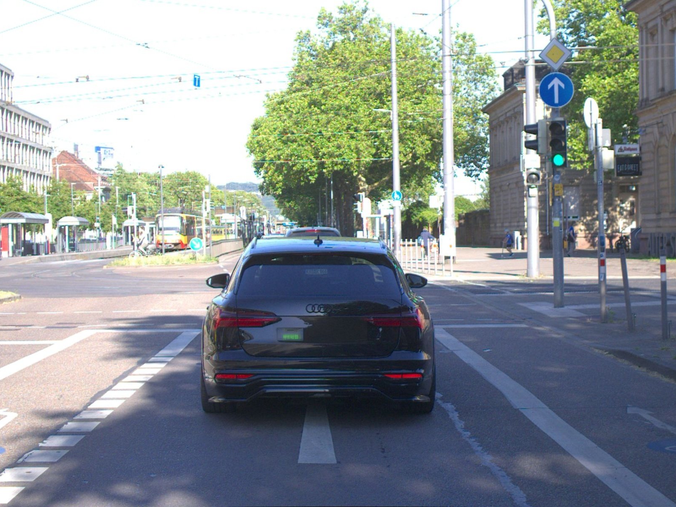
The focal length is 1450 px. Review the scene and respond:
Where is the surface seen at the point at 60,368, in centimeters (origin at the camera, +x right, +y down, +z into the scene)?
(-299, 123, 1562)

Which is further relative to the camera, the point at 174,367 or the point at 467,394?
the point at 174,367

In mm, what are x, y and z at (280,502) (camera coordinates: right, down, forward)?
(-323, 1394, 8151)

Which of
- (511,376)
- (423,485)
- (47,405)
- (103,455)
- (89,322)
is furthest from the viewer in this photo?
(89,322)

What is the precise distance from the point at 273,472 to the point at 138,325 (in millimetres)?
13675

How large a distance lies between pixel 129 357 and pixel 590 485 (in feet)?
30.2

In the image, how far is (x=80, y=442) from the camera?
33.8ft

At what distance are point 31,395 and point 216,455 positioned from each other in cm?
387

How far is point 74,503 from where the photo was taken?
26.8 ft

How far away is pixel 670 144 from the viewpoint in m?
56.8

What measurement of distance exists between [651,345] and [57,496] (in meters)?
10.8

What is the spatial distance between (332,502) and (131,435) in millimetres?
2916

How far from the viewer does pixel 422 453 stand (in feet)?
32.6

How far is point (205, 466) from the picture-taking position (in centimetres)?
931

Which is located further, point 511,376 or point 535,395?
point 511,376

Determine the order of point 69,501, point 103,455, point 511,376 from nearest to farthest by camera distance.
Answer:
1. point 69,501
2. point 103,455
3. point 511,376

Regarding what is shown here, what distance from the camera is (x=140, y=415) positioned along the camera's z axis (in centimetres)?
1174

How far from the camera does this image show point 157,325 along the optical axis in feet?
74.0

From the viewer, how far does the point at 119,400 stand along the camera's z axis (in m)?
12.8

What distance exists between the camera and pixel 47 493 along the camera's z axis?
8.38 metres

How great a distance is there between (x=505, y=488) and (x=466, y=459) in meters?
1.46

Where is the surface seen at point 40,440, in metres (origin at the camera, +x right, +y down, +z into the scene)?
(-2.15, 1.35, 10.48)
